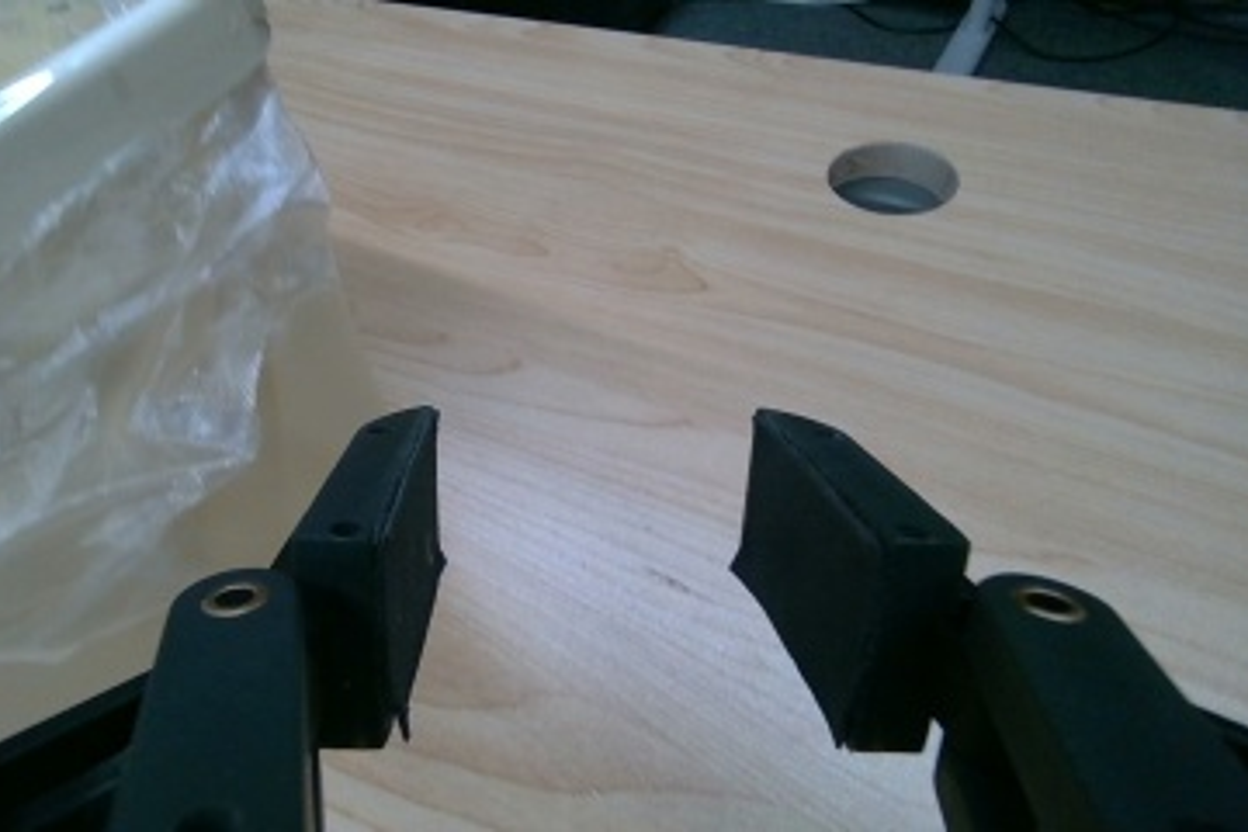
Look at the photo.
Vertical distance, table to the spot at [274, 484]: 5 cm
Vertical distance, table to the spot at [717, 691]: 0 cm
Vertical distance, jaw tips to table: 11 cm
